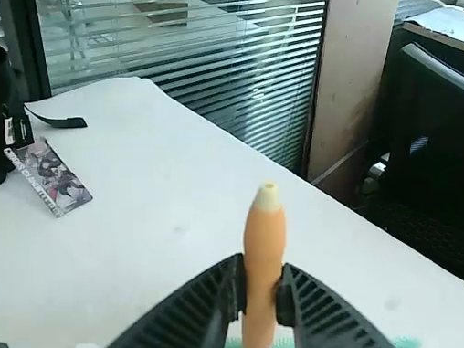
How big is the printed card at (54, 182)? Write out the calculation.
Actual size ≈ 9.4 cm
Edges: (26, 148), (76, 208)
Size in pixels = √((76 − 26)² + (208 − 148)²) = 78 px
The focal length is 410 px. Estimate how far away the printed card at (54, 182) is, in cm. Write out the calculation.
Distance = focal length × actual size ÷ size in pixels = 410 × 9.4 ÷ 78 = 49.4 cm
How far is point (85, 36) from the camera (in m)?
0.730
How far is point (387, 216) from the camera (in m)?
0.736
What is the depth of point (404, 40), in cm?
141.1
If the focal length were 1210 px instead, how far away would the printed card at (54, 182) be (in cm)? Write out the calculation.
Distance = focal length × actual size ÷ size in pixels = 1210 × 9.4 ÷ 78 = 145.8 cm
